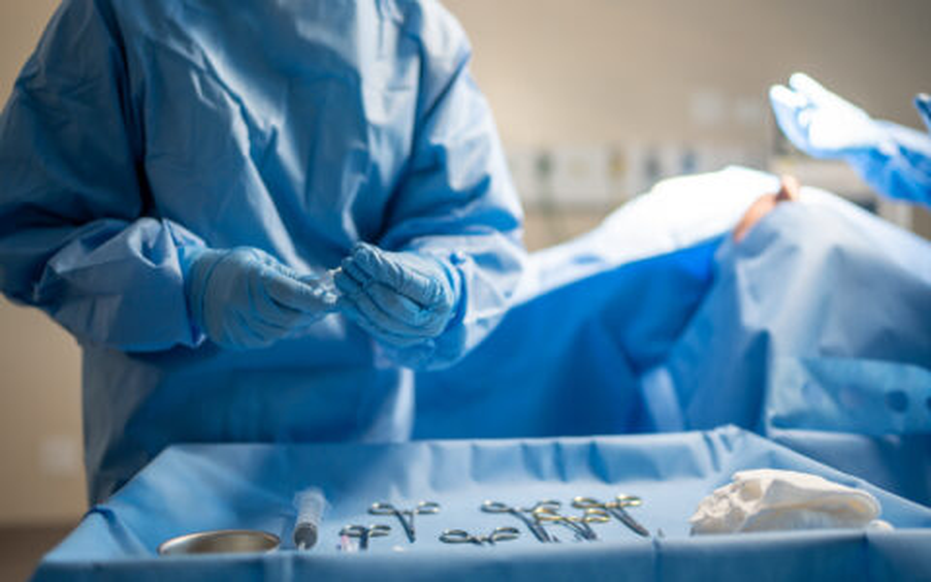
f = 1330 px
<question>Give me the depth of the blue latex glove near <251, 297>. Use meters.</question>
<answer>1.55 meters.</answer>
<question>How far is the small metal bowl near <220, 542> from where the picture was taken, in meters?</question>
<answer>Roughly 1.42 meters from the viewpoint.</answer>
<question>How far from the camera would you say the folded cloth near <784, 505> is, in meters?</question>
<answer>Around 1.33 meters.</answer>
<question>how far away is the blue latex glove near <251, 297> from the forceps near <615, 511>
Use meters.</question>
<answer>Around 0.49 meters, point to point.</answer>
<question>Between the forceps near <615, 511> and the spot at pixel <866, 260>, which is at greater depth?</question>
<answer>The spot at pixel <866, 260> is the more distant one.</answer>
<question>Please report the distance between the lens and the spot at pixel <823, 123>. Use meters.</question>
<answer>The spot at pixel <823, 123> sits about 2.11 meters away.</answer>
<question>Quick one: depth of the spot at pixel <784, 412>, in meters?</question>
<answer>1.82 meters, roughly.</answer>
